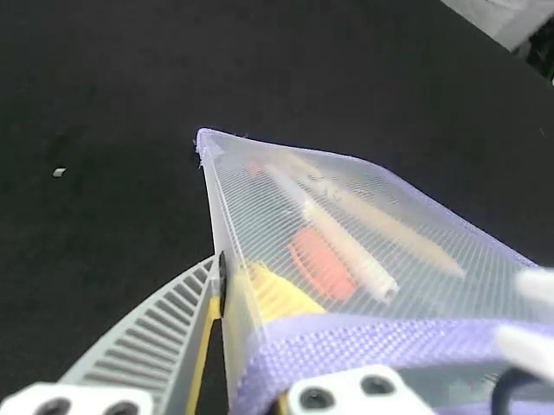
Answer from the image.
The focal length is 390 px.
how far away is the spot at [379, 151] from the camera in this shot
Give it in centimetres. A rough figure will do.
I'd say 32 cm.
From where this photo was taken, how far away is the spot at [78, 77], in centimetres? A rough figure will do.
About 31 cm.
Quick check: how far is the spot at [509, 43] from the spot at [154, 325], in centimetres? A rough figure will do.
About 40 cm, straight-line.
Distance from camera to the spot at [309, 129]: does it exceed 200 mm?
yep
